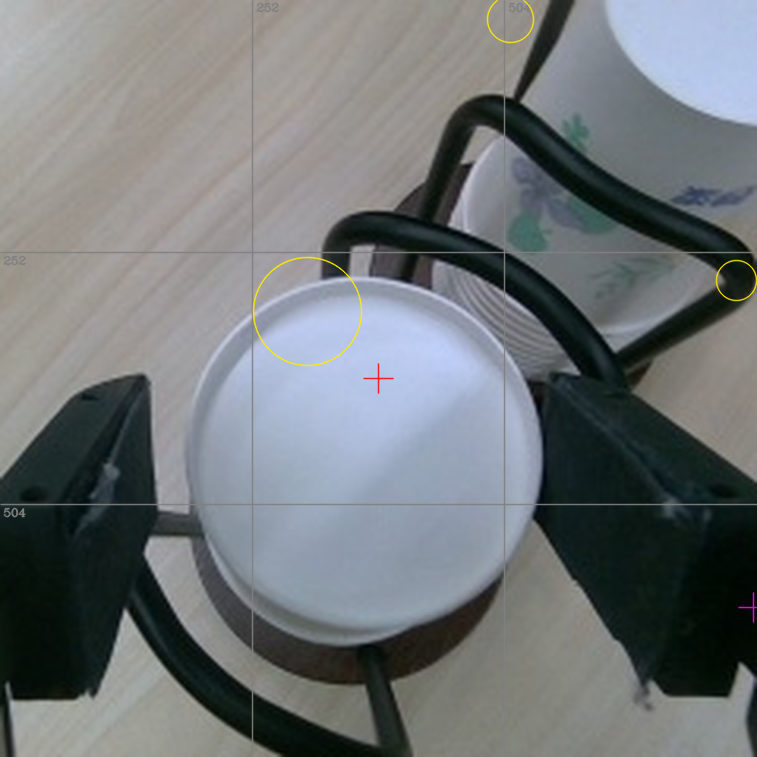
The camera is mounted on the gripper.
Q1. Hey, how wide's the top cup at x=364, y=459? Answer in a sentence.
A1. It measures about 5.0 cm.

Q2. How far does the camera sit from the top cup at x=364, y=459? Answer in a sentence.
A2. I'd estimate 9.0 cm.

